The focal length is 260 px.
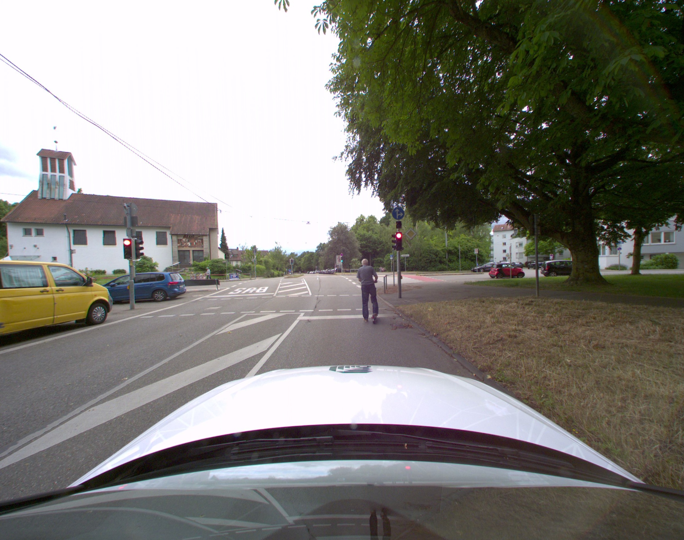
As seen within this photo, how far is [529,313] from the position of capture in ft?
18.8

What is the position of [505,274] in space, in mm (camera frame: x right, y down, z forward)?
(15299, 535, 24649)

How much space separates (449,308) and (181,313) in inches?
371

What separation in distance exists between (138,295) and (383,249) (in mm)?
53106

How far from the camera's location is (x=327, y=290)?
669 inches

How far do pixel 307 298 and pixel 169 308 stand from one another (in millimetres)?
5995

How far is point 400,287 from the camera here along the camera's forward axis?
18.1 meters

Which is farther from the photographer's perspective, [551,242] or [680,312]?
[551,242]

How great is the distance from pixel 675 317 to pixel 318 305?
9219 mm

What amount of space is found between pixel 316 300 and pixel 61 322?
810 centimetres

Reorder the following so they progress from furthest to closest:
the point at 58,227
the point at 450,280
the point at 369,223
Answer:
the point at 369,223
the point at 58,227
the point at 450,280

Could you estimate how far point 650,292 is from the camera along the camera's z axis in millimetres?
8483

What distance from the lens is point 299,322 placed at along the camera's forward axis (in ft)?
23.9

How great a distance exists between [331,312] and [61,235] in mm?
49473

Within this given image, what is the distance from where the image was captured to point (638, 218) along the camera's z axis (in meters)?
12.6

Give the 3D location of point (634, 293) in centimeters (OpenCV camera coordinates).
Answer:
(990, 86, 880)

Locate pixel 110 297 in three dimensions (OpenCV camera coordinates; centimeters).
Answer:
(-785, 95, 848)

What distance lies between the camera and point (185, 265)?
4054 centimetres

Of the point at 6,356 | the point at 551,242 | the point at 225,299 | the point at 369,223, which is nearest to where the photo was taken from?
the point at 6,356

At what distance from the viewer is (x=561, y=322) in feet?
16.0

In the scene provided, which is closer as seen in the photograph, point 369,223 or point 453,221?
point 453,221

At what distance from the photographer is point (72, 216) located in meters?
37.8
